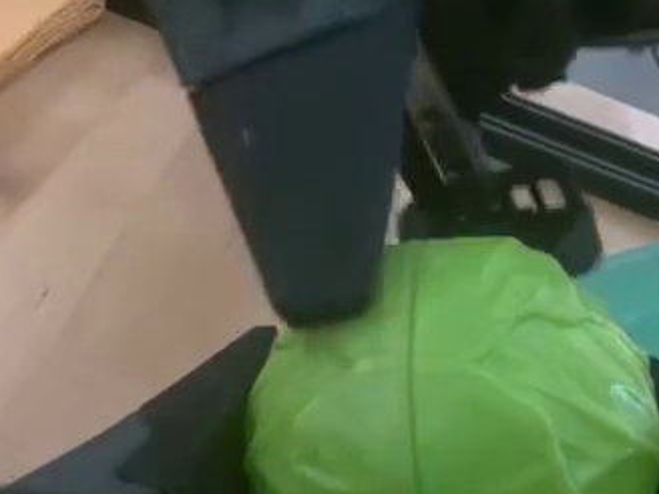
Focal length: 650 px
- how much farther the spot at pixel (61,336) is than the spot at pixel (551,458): 20.2 cm
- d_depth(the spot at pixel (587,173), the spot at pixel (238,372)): 38.8 cm
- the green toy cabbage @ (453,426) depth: 6.7 cm
